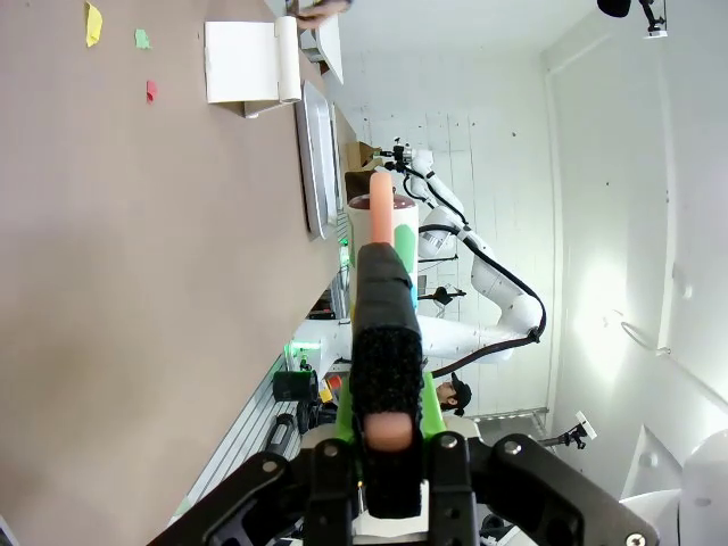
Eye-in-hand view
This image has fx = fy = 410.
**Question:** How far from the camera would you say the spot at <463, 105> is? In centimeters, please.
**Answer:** Approx. 410.5 cm

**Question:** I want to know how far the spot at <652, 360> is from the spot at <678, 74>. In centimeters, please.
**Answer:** Approx. 189.2 cm

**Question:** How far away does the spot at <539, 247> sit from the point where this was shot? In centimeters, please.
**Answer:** Approx. 431.6 cm

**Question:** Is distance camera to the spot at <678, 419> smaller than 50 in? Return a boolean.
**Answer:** False

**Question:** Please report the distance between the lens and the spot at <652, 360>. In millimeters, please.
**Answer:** Approx. 2378 mm

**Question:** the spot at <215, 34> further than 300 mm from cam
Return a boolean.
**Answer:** True

